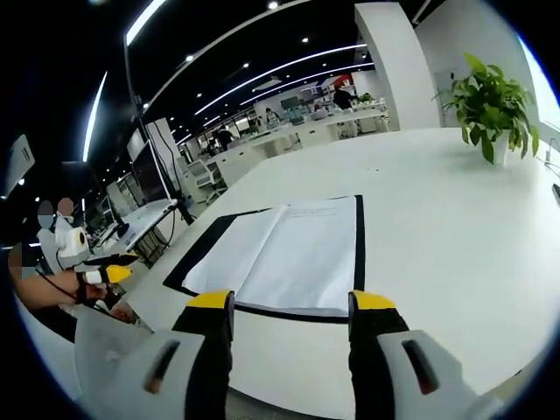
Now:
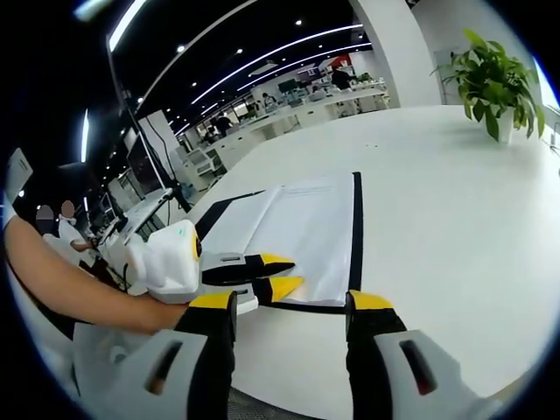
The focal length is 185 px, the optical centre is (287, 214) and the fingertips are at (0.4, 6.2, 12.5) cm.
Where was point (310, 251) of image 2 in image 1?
[315, 267]
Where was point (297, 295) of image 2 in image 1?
[303, 306]
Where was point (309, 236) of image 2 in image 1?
[314, 255]
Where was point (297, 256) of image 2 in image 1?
[302, 272]
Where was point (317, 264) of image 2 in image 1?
[321, 277]
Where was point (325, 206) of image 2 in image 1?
[330, 226]
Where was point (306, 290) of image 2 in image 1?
[311, 298]
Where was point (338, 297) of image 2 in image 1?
[341, 307]
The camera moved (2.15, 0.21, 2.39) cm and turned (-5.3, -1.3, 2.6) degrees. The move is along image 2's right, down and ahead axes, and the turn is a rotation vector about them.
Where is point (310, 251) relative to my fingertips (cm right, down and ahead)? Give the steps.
In image 1: (315, 267)
Lens distortion: too large to triangulate
Depth by eye ≈ 26.2 cm
Right of the camera ≈ 3.3 cm
Down from the camera ≈ 5.4 cm
Offset = (right, down, depth) - fingertips = (3.3, 5.4, 26.2) - (0.4, 6.2, 12.5) = (2.9, -0.8, 13.7) cm
Is that point where the fingertips would close? no
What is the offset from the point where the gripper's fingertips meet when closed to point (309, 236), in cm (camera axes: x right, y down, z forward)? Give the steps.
In image 1: (314, 255)
Lens distortion: too large to triangulate
Depth by eye ≈ 28.8 cm
Right of the camera ≈ 3.5 cm
Down from the camera ≈ 3.6 cm
Offset = (right, down, depth) - fingertips = (3.5, 3.6, 28.8) - (0.4, 6.2, 12.5) = (3.1, -2.6, 16.3) cm
Is that point where the fingertips would close? no
